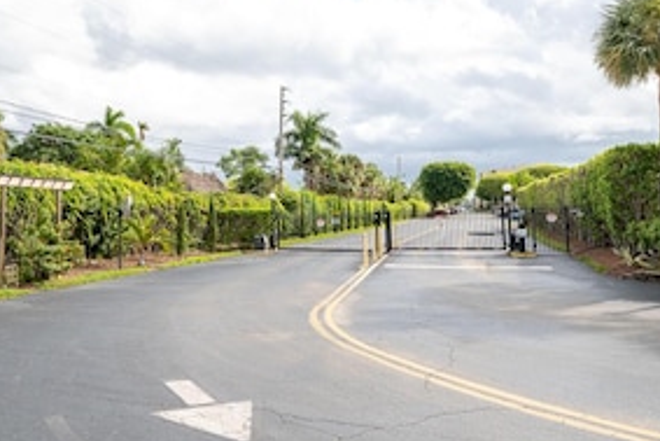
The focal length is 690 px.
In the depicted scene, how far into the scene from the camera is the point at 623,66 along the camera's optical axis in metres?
18.5

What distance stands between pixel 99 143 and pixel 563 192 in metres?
24.3

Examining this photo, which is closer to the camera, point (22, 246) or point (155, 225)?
point (22, 246)

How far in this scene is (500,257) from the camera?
76.3 feet

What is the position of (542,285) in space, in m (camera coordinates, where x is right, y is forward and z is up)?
(3.99, 14.45, -1.21)

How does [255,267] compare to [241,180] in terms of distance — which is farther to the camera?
[241,180]

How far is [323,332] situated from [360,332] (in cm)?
47

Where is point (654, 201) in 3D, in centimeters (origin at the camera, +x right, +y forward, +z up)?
(789, 1884, 55)

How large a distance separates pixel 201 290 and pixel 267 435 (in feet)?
30.7

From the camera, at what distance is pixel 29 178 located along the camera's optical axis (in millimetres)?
16315

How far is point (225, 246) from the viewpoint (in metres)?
30.9

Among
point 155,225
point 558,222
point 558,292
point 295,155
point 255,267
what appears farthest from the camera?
point 295,155

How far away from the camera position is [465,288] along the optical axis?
46.6 ft

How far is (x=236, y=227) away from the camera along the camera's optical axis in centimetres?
3171

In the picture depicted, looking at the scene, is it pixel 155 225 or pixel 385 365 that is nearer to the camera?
pixel 385 365

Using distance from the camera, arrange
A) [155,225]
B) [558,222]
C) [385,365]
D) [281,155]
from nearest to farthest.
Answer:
[385,365] → [155,225] → [558,222] → [281,155]

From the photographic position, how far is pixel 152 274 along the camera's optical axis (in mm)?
18434

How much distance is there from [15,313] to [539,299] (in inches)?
336

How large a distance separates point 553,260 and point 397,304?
11.3m

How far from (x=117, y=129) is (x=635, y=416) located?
121 feet

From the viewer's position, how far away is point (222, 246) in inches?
1211

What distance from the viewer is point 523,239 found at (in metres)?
24.6

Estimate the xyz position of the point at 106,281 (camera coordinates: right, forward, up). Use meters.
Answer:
(-5.52, 16.42, -1.48)
